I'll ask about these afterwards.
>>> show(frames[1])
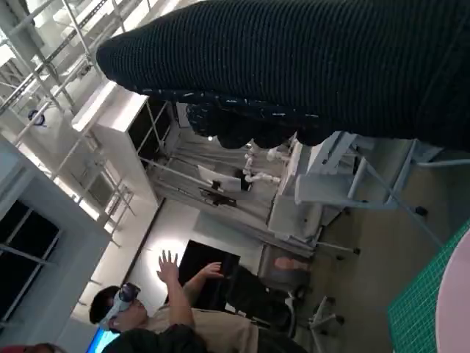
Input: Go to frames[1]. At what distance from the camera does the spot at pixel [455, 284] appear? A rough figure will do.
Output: Roughly 29 centimeters.
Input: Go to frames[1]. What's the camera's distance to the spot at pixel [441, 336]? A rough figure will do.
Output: Roughly 27 centimeters.
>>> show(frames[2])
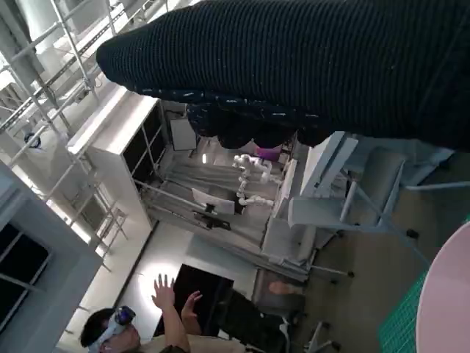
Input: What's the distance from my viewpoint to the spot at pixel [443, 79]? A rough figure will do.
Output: Roughly 6 centimeters.
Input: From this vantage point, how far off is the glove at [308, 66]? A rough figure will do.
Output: Roughly 7 centimeters.
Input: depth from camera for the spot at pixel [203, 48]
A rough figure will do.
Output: Roughly 8 centimeters.
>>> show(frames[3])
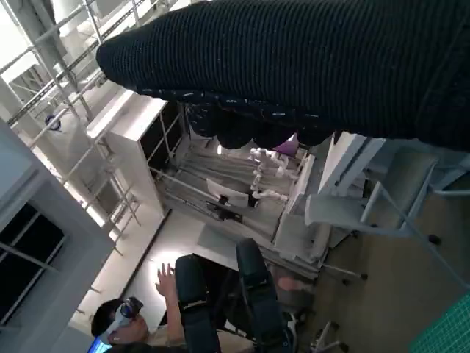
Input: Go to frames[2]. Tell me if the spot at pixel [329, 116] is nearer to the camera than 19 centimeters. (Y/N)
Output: Y.
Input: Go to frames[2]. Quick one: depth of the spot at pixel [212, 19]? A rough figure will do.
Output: Roughly 8 centimeters.
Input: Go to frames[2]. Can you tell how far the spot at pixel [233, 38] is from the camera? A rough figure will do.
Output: Roughly 8 centimeters.
